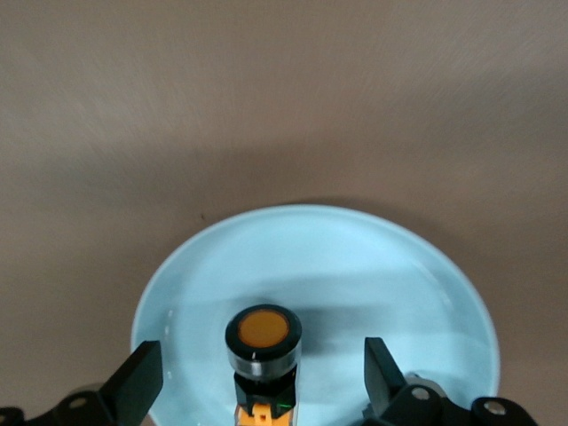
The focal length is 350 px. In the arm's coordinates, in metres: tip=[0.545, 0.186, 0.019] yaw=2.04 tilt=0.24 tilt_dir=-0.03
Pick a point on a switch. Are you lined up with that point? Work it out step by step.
Switch: at (263, 341)
Where the gripper would land: (265, 346)
Error right in the picture ≈ 0.002 m
Error up in the picture ≈ 0.015 m
Picture right, in the arm's axes = (cos(yaw), sin(yaw)) = (cos(2.04), sin(2.04)) = (-0.452, 0.892)
Picture up, in the arm's axes = (-sin(yaw), cos(yaw)) = (-0.892, -0.452)
Move = error right · picture right + error up · picture up = 0.002 · (-0.452, 0.892) + 0.015 · (-0.892, -0.452) = (-0.014, -0.005) m
Target = tip + move = (0.545, 0.186) + (-0.014, -0.005) = (0.531, 0.181) m
Distance to move = √((-0.014)² + (-0.005)²) = 0.015 m
Lined up (within 0.02 m)? 0.015 < 0.02, so yes
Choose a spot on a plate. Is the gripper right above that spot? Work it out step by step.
Plate: at (373, 266)
Where the gripper would land: (265, 346)
Error right in the picture ≈ 0.052 m
Error up in the picture ≈ 0.032 m
Picture right, in the arm's axes = (cos(yaw), sin(yaw)) = (cos(2.04), sin(2.04)) = (-0.452, 0.892)
Picture up, in the arm's axes = (-sin(yaw), cos(yaw)) = (-0.892, -0.452)
Move = error right · picture right + error up · picture up = 0.052 · (-0.452, 0.892) + 0.032 · (-0.892, -0.452) = (-0.052, 0.032) m
Target = tip + move = (0.545, 0.186) + (-0.052, 0.032) = (0.493, 0.218) m
Distance to move = √((-0.052)² + 0.032²) = 0.061 m
Lined up (within 0.02 m)? 0.061 ≥ 0.02, so no
